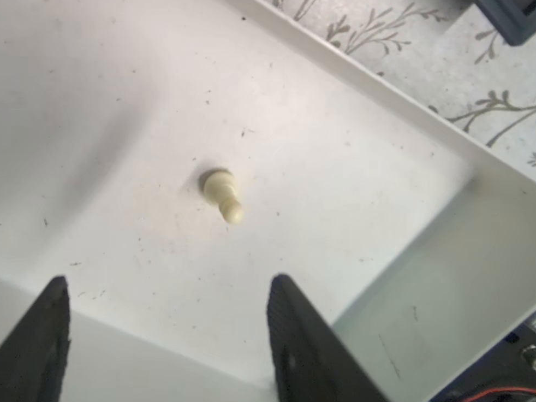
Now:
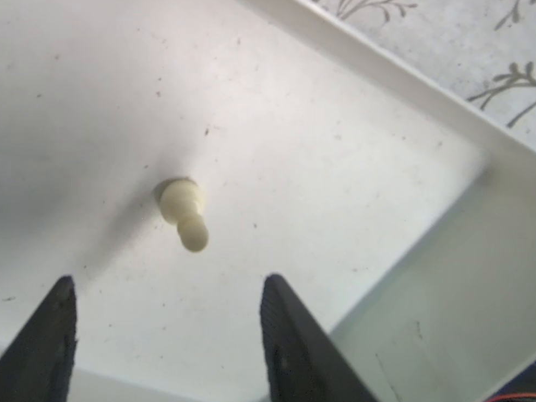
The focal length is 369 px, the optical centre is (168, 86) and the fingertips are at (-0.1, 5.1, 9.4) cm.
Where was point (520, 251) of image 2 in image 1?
[498, 246]
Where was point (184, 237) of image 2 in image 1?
[219, 220]
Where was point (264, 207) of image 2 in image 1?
[286, 198]
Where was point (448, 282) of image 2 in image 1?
[440, 272]
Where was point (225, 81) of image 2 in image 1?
[259, 94]
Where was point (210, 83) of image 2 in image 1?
[247, 96]
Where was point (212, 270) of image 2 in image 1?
[241, 249]
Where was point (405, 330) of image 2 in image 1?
[404, 313]
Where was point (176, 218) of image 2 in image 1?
[215, 201]
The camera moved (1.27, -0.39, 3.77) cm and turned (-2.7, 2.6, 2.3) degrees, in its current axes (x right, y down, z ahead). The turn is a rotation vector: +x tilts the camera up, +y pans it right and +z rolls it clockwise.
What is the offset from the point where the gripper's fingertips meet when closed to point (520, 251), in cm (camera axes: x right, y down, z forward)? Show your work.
Match in image 1: (498, 246)
Lens distortion: small
Corrected for the turn = (498, 246) rotated by (2.7, -2.6, -2.3) degrees = (469, 208)
Shift in x = 469 - 520 = -51 px
Pixels from centre = 469 - 168 = 301 px
Depth = (focal length × move right - pixels from centre × move ahead) / shift = (369 × 1.27 - 301 × 3.77) / (-51) = (468.63 - 1134.77) / (-51) = -666.14 / (-51) = 13.1 cm
Right of the camera ≈ 12.6 cm
Down from the camera ≈ 5.5 cm
From the fingertips = (right, down, depth) - fingertips = (12.6, 5.5, 13.1) - (-0.1, 5.1, 9.4) = (12.7, 0.4, 3.7) cm
Would closing now pinch that exact spot? no
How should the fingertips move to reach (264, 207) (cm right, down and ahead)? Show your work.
Match in image 1: (286, 198)
Lens distortion: small
Corrected for the turn = (286, 198) rotated by (2.7, -2.6, -2.3) degrees = (270, 174)
Shift in y = 174 - 207 = -33 px
Pixels from centre = 174 - 86 = 88 px
Depth = (focal length × move down - pixels from centre × move ahead) / shift = (369 × (-0.39) - 88 × 3.77) / (-33) = (-143.91 - 331.76) / (-33) = -475.67 / (-33) = 14.4 cm
Right of the camera ≈ 3.8 cm
Down from the camera ≈ 4.4 cm
From the fingertips = (right, down, depth) - fingertips = (3.8, 4.4, 14.4) - (-0.1, 5.1, 9.4) = (3.9, -0.7, 5.0) cm
Would closing now pinch that exact spot? no
